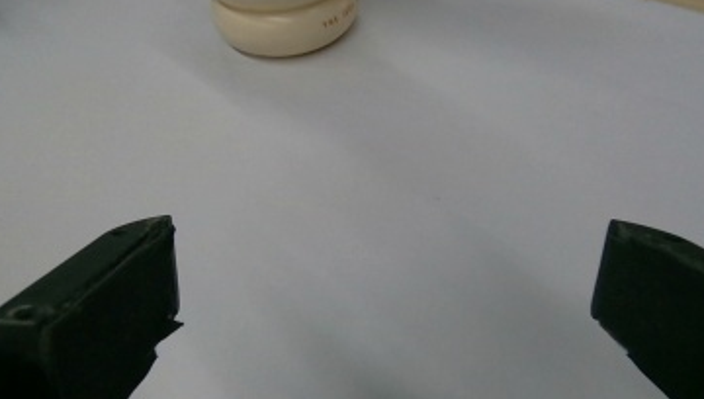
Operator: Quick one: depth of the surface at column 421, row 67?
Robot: 26.9 centimeters
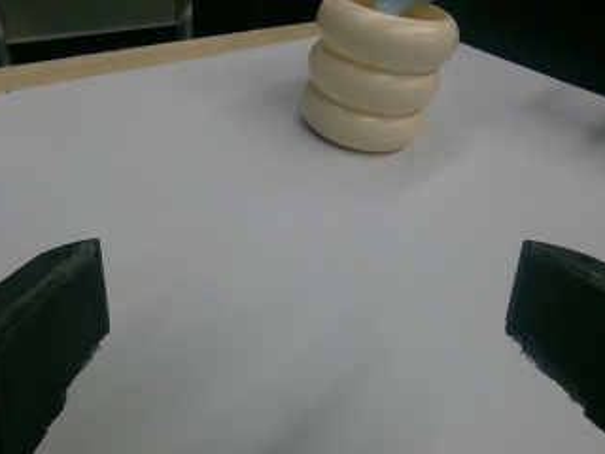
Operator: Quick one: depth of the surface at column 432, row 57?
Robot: 28.2 centimeters
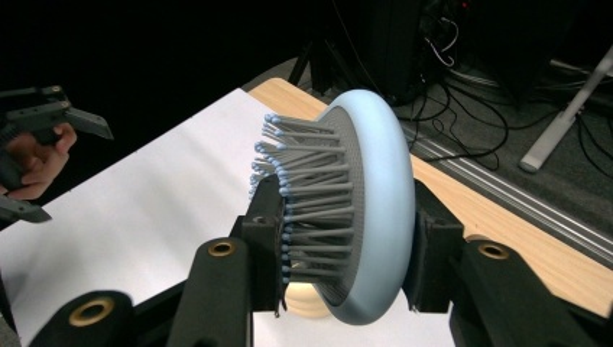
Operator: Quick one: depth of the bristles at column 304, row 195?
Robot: 8.9 centimeters
